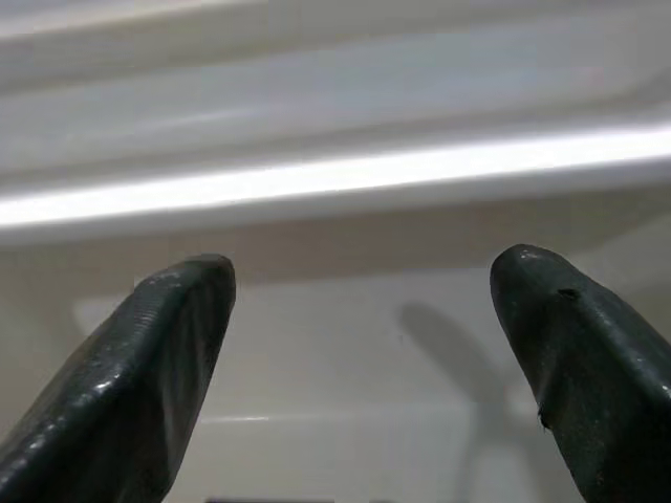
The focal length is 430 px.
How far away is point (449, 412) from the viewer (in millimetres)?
251

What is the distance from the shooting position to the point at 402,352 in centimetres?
23.5

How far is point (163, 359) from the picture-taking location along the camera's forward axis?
62mm

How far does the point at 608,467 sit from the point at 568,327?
0.021 m

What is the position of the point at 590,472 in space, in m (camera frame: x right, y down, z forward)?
(0.039, 0.035, 0.067)

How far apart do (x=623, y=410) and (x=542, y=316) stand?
0.79 inches

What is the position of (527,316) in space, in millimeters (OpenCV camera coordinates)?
(36, 13, 82)

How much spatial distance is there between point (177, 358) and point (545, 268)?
6.8 centimetres

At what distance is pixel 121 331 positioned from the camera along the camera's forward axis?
62 mm

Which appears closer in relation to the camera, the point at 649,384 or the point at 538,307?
the point at 649,384

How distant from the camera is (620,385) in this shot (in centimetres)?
6.1

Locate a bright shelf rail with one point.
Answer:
[337,177]

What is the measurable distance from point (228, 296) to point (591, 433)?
7.2cm

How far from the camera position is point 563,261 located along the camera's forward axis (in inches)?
3.33

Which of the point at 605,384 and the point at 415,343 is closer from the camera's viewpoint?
the point at 605,384

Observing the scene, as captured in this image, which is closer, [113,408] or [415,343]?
[113,408]

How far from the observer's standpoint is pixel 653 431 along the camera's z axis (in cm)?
5.5

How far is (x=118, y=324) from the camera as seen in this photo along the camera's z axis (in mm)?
64
